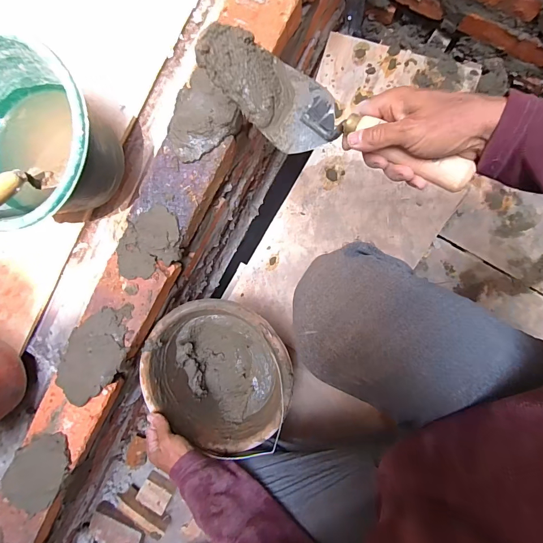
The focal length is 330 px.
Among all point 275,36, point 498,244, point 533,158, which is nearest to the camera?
point 533,158

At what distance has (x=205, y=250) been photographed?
65.0 cm

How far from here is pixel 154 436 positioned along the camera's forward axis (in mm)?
531

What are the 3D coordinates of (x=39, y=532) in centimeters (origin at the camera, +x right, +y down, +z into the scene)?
(-39.0, 44.0, 56.3)

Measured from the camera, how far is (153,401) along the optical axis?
1.834 ft

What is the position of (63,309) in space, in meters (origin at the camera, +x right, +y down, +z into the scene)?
(-0.424, 0.078, 0.682)

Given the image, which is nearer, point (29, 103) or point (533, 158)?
point (533, 158)

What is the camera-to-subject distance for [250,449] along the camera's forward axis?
1.782ft

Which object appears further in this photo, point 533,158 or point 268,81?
point 268,81

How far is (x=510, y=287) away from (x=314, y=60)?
0.59 meters

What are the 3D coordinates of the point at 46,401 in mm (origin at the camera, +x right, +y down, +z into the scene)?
(-367, 211, 544)

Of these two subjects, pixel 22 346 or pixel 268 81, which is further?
pixel 22 346

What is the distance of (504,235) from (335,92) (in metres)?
0.44

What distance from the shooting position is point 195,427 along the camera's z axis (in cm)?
57.7

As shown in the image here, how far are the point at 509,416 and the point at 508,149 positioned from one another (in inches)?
8.36

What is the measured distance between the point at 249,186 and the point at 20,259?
1.585 feet

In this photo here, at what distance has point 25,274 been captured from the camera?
2.175 ft

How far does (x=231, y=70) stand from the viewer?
348 mm

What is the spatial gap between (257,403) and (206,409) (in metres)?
0.10

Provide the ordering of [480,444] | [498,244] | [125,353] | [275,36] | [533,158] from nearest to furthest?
1. [480,444]
2. [533,158]
3. [275,36]
4. [125,353]
5. [498,244]

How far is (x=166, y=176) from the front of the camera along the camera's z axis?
1.687 ft

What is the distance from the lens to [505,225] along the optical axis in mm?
656

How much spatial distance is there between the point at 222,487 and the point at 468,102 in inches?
21.41
